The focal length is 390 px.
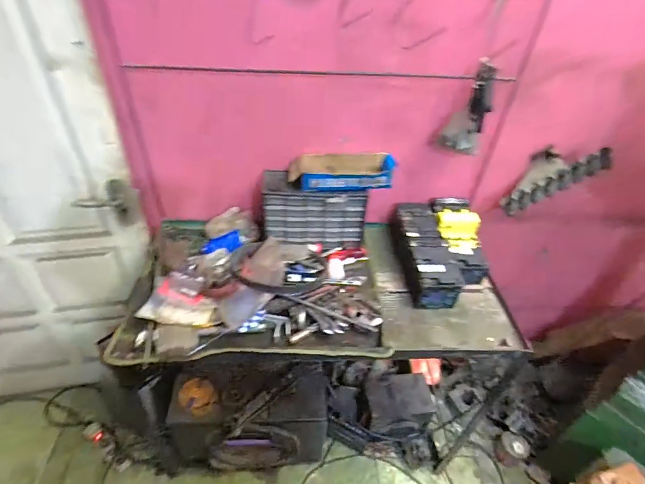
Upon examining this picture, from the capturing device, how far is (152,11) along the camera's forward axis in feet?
2.648

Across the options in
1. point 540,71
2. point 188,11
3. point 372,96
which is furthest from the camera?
point 540,71

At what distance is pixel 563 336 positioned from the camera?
171.9cm

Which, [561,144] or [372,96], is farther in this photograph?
[561,144]

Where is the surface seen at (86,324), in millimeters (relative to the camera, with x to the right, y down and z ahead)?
(-839, 293, 1374)

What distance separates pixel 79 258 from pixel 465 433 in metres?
1.481

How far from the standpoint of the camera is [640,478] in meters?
1.007

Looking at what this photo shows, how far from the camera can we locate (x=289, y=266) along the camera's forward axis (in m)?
0.987

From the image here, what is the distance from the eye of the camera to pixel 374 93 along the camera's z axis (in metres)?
1.007

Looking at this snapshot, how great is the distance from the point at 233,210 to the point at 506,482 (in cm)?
134.9

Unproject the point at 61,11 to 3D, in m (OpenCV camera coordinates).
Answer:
(-0.526, -0.465, 0.780)

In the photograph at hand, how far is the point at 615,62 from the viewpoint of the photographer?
115.7 cm

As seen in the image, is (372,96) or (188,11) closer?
(188,11)

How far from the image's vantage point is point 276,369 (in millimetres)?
1259

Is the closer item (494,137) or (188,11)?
(188,11)

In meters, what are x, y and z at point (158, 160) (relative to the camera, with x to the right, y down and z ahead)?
(-0.451, -0.225, 1.063)

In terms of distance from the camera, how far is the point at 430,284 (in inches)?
38.23

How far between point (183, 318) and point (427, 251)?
2.181 feet

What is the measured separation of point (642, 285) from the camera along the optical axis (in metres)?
1.407

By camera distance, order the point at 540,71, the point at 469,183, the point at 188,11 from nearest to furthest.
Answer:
the point at 188,11
the point at 469,183
the point at 540,71

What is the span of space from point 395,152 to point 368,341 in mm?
532

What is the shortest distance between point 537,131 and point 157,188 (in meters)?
1.325

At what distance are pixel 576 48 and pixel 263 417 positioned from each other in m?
1.492
